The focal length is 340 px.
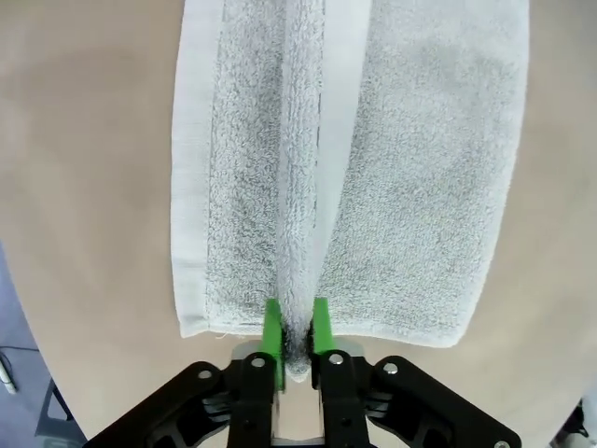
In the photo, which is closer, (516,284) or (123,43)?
(123,43)

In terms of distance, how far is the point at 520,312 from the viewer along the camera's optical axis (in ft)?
0.690

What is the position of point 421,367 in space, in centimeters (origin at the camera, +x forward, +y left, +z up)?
(21.0, -8.5, -9.4)

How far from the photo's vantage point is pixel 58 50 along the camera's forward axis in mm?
113

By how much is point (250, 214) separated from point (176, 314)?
2.68 inches

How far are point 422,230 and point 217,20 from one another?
0.459 feet

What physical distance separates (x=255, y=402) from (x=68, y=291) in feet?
0.442

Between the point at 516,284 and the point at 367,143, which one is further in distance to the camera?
the point at 516,284

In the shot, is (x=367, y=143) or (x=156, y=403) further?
(x=367, y=143)

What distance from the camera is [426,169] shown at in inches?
6.15

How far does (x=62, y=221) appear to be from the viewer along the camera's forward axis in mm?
142

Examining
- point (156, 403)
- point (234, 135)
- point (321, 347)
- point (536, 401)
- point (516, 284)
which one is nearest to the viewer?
point (156, 403)

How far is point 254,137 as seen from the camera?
14.3cm

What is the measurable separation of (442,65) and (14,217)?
0.233 meters

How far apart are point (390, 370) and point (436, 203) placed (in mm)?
94

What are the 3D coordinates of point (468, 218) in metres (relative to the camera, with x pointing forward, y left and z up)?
(0.167, -0.092, 0.006)

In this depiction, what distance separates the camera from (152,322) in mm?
169

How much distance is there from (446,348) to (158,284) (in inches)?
7.38

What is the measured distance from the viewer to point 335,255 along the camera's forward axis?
166 millimetres

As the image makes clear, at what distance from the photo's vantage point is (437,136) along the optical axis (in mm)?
151

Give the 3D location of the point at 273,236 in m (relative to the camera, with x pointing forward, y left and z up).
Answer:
(0.161, 0.011, -0.003)

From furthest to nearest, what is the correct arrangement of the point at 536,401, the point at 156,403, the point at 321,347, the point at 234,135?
the point at 536,401 > the point at 234,135 > the point at 321,347 > the point at 156,403

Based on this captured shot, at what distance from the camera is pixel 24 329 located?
1104mm
